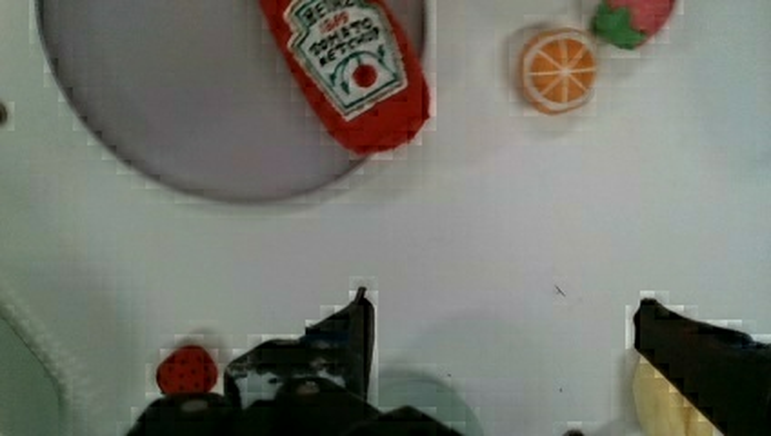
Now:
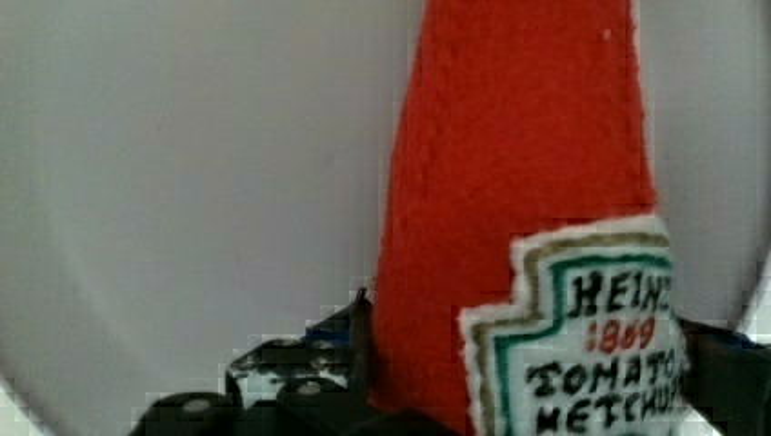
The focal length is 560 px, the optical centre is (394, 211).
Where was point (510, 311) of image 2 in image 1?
out of view
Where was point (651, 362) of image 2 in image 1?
moved
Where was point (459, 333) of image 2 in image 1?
out of view
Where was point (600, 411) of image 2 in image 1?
out of view
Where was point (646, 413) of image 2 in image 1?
out of view
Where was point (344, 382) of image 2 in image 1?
on the gripper
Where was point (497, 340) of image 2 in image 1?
out of view
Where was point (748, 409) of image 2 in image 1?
on the gripper
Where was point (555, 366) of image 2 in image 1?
out of view
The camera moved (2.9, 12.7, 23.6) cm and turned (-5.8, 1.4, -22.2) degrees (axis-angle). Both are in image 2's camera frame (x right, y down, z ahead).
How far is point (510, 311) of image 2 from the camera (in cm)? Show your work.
Match in image 1: out of view, so can't triangulate
Depth by eye ≈ 12.5 cm
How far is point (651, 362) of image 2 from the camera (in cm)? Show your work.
Match in image 1: it moved, so can't triangulate
Depth by eye ≈ 12.8 cm
